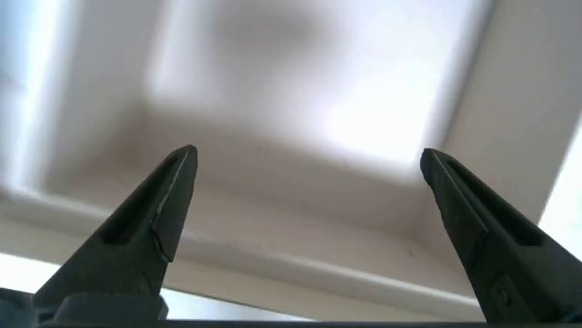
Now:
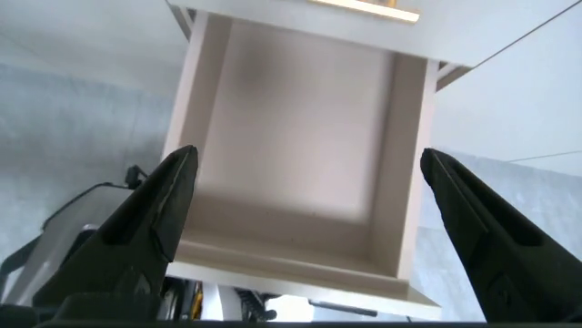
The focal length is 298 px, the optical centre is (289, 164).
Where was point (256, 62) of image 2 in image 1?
out of view
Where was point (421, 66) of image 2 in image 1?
out of view
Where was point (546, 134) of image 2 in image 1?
out of view
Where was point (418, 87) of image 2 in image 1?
out of view
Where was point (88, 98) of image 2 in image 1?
out of view
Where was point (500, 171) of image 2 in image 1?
hidden
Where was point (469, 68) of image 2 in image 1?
out of view
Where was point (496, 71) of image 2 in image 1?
out of view
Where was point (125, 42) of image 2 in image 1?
out of view
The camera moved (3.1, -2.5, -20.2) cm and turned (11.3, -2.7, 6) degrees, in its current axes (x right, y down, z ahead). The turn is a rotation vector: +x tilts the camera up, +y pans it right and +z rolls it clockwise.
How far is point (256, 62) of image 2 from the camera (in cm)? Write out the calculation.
Match in image 1: out of view, so can't triangulate
Estimated depth ~ 54.3 cm
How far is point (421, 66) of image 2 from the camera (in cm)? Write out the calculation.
Match in image 1: out of view, so can't triangulate
Estimated depth ~ 44.0 cm
